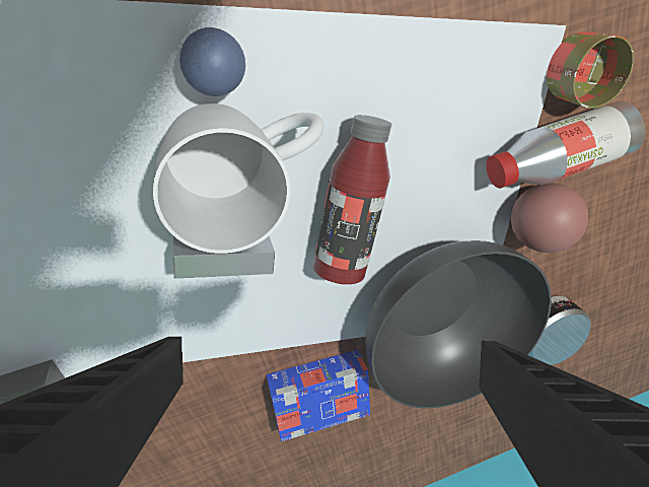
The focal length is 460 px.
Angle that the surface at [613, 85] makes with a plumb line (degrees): 0
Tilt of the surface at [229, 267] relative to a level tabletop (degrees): 0
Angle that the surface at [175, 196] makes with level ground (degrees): 86
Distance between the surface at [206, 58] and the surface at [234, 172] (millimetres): 97
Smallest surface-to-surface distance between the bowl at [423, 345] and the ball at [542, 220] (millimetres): 11
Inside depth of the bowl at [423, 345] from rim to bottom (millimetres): 63
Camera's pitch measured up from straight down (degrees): 34
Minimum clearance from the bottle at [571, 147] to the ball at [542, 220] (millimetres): 5
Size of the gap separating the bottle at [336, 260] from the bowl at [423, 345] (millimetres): 25
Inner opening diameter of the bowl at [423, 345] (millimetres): 186
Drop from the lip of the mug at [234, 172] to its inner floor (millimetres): 77
